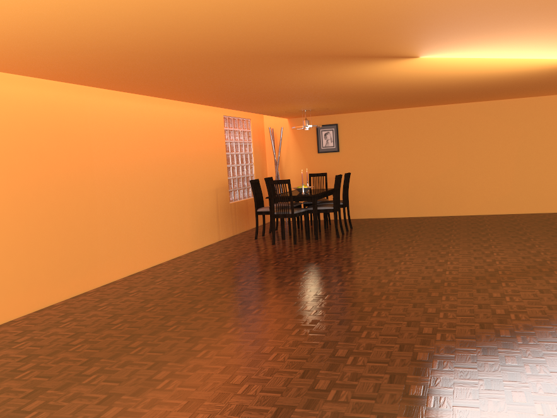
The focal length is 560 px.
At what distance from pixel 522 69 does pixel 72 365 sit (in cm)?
438

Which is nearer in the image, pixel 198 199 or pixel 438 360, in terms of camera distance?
pixel 438 360

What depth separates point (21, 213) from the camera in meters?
4.28

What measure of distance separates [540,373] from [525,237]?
405 cm

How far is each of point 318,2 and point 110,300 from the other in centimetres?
310

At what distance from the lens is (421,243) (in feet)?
20.6

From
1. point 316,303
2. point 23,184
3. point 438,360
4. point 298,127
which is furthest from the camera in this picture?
point 298,127

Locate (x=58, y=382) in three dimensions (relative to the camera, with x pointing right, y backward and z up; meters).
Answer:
(-1.10, -2.85, -0.87)

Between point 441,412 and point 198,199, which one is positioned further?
point 198,199

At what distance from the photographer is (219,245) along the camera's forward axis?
7222 millimetres

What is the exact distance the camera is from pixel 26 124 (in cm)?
435

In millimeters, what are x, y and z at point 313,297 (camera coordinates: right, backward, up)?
(266, -4210, -662)

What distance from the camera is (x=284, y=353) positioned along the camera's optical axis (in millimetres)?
3040

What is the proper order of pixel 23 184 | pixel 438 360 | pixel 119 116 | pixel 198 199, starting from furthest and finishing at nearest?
pixel 198 199 → pixel 119 116 → pixel 23 184 → pixel 438 360

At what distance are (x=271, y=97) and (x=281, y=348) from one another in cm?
349

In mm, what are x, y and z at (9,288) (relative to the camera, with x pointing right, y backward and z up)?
(-1969, -4153, -585)

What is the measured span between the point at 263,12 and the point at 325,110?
5621 mm

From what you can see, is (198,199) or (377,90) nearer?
(377,90)

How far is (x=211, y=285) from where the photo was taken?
4.86 m

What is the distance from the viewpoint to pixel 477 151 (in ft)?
27.6

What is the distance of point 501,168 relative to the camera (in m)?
8.34

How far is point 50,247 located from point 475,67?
12.6 ft

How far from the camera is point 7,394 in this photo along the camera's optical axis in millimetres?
2743
